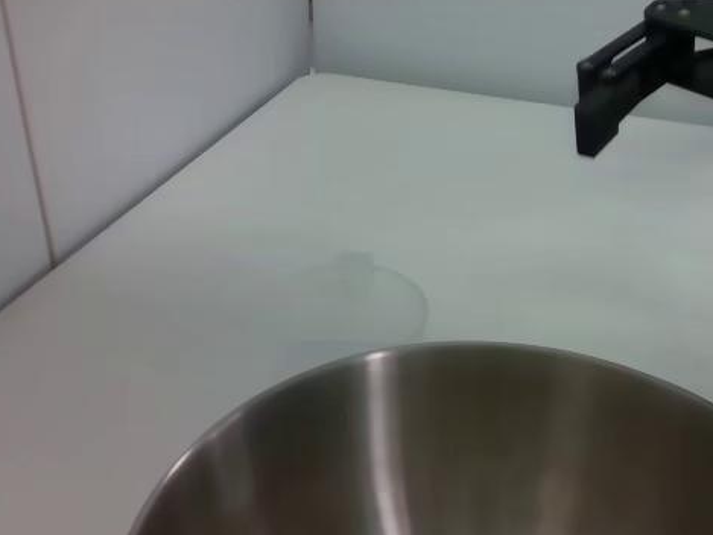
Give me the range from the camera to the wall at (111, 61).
The camera is 0.584m from the wall at (111, 61).
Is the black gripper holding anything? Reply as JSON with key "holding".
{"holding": false}
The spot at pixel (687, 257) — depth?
0.577m from the camera.
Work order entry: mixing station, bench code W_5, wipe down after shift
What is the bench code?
W_5
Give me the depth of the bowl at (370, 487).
The bowl at (370, 487) sits about 0.346m away.
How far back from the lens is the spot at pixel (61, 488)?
The camera is 0.412m from the spot at pixel (61, 488).
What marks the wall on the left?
A thin vertical seam
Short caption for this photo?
Metal bowl on a white surface
